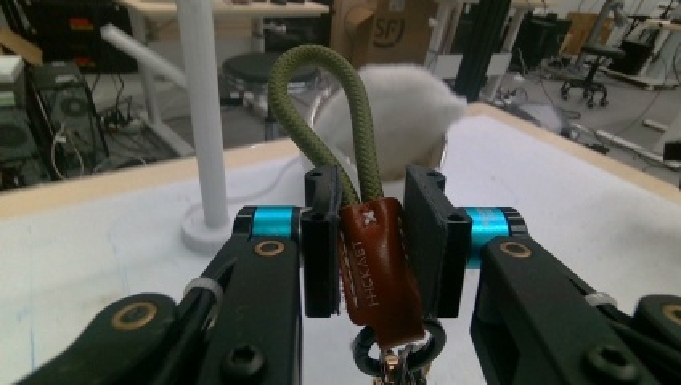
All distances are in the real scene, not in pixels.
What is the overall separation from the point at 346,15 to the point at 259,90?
5.534ft

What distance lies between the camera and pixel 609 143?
2428 millimetres

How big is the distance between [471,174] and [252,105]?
183.0 centimetres

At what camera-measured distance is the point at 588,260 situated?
345 mm

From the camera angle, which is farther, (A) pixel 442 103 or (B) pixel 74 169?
(B) pixel 74 169

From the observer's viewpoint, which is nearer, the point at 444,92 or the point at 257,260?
the point at 257,260

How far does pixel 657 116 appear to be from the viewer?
2.965m

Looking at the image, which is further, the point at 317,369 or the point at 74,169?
the point at 74,169

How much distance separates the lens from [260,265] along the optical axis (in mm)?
68

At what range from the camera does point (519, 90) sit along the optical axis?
9.985 feet

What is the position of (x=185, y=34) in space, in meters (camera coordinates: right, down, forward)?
(-0.095, -0.097, 0.213)

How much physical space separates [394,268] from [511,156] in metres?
0.513

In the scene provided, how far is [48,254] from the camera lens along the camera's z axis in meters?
0.267

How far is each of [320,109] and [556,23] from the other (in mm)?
3933

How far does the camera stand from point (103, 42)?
2172 mm

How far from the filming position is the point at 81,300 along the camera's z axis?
23.7 centimetres

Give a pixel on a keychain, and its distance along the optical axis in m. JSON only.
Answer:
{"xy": [378, 265], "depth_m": 0.094}

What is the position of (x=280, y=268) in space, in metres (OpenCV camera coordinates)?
(-0.011, 0.015, 0.068)
